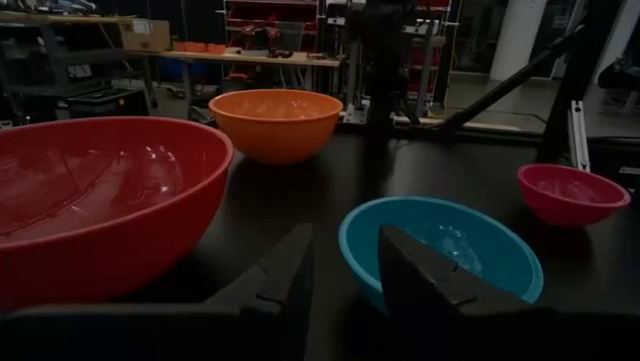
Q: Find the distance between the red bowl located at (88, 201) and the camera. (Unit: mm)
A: ~352 millimetres
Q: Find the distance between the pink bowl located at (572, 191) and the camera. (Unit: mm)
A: ~436 millimetres
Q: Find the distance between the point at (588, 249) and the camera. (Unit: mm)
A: ~357 millimetres
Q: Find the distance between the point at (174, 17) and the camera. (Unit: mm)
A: ~3517 millimetres
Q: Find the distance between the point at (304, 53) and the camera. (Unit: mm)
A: ~3072 millimetres
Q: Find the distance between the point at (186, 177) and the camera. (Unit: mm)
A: ~376 millimetres
